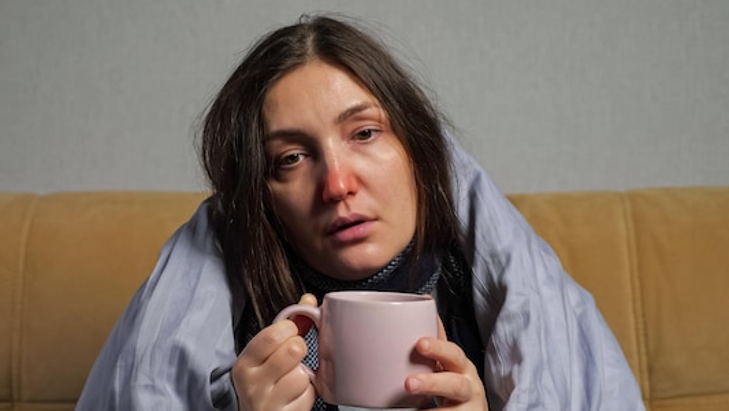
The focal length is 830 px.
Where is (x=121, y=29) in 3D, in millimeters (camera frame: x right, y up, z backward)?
(-455, 328, -1557)

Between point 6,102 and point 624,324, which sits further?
point 6,102

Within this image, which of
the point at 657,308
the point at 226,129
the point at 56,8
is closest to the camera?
the point at 226,129

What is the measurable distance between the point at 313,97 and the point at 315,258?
0.19m

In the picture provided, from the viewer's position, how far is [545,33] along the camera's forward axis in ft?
5.16

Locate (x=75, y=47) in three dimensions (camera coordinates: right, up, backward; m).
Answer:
(-0.54, 0.29, -1.55)

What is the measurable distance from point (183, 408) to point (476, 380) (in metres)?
0.32

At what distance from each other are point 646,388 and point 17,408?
0.97 meters

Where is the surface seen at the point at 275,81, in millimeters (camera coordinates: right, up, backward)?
(-101, 140, -944)

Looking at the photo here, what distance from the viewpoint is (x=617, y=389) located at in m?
0.96

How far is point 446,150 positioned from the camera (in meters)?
1.03

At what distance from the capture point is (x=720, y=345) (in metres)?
1.25

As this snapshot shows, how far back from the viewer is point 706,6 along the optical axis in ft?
5.19

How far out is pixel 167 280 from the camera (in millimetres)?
953

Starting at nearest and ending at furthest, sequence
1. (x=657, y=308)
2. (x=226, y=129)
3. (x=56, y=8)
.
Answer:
(x=226, y=129) → (x=657, y=308) → (x=56, y=8)

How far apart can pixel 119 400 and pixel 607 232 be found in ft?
2.58

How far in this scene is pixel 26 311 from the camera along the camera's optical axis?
1.29 metres

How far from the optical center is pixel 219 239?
1.03 m

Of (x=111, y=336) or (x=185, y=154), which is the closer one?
(x=111, y=336)

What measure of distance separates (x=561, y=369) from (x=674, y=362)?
44 cm

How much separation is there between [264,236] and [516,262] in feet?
0.97

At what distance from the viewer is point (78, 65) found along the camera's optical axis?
5.10ft

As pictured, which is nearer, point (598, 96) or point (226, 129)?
point (226, 129)
